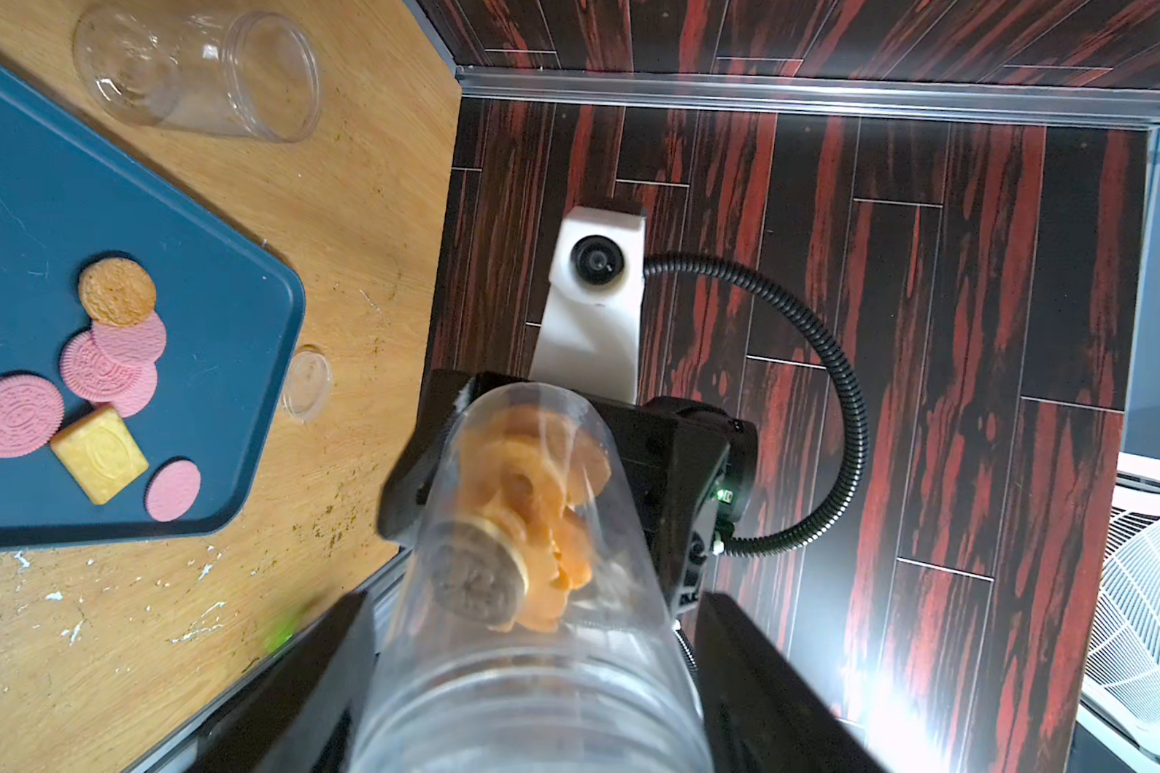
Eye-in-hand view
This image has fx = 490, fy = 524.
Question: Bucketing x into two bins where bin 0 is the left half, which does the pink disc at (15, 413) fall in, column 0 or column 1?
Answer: column 0

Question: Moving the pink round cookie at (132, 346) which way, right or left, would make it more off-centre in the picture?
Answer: left

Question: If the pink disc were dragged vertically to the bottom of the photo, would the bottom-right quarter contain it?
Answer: no

